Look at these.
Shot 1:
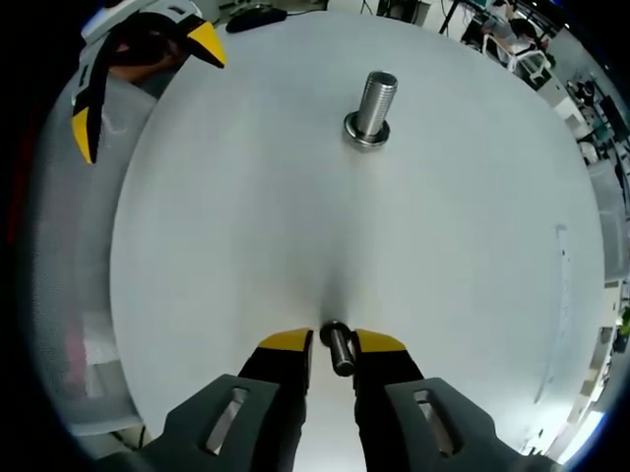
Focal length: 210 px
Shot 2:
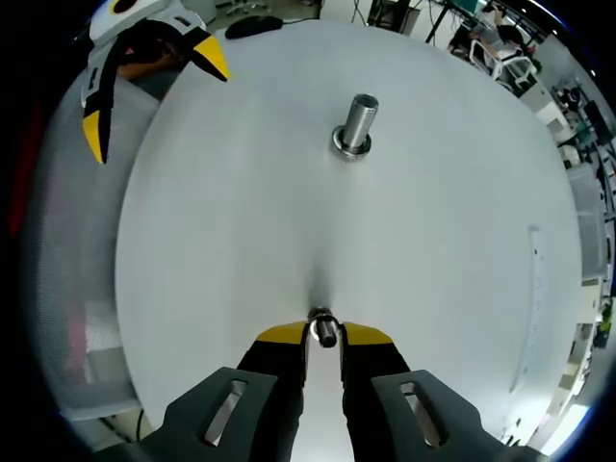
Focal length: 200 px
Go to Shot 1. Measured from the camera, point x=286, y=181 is 15.1 centimeters away.
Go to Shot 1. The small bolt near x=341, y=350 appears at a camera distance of 9.0 centimeters.
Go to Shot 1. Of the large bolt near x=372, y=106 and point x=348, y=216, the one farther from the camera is point x=348, y=216.
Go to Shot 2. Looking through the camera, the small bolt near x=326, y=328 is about 11.3 centimeters away.
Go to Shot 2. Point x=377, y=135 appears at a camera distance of 19.0 centimeters.
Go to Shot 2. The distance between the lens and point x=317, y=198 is 17.3 centimeters.
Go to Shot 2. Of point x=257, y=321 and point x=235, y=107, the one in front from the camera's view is point x=257, y=321.
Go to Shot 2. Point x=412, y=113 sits 20.1 centimeters from the camera.
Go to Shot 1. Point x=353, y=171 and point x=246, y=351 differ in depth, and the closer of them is point x=246, y=351.
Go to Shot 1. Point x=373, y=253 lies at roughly 14.3 centimeters from the camera.
